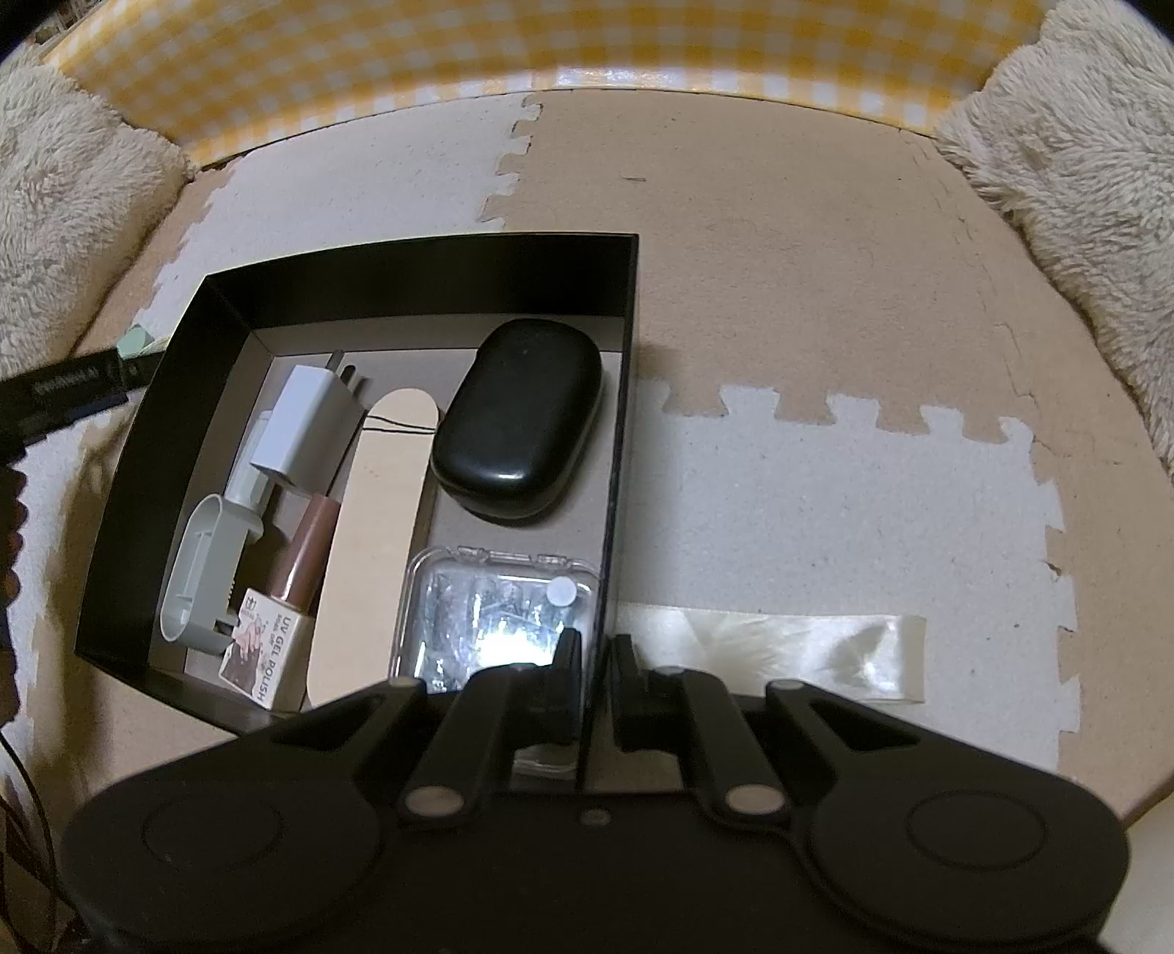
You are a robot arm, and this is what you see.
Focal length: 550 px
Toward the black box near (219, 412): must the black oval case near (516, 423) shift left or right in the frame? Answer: Left.
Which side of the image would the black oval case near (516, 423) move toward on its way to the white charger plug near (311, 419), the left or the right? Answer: Left.
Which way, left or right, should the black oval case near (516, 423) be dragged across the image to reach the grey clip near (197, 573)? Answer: Left.
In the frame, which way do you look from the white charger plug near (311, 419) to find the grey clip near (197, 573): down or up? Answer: Down.
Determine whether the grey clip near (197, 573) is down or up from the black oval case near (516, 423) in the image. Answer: Down.
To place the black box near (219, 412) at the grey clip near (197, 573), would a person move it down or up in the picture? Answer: Down.
